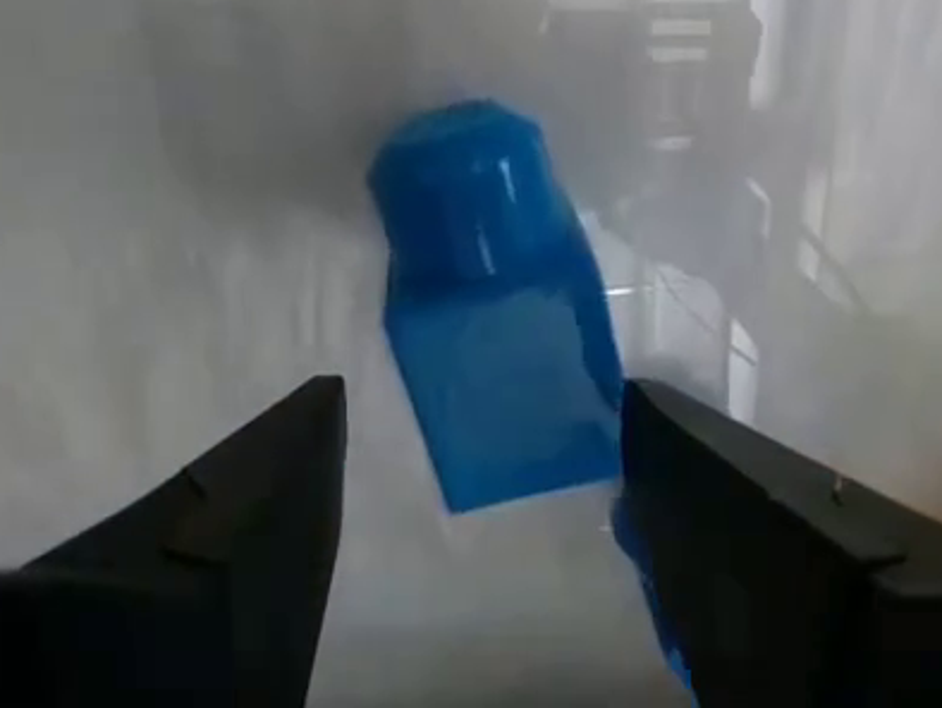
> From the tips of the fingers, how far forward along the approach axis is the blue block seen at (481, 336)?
Along where the gripper points, the separation between its tips and the blue block seen at (481, 336) is 1.2cm.
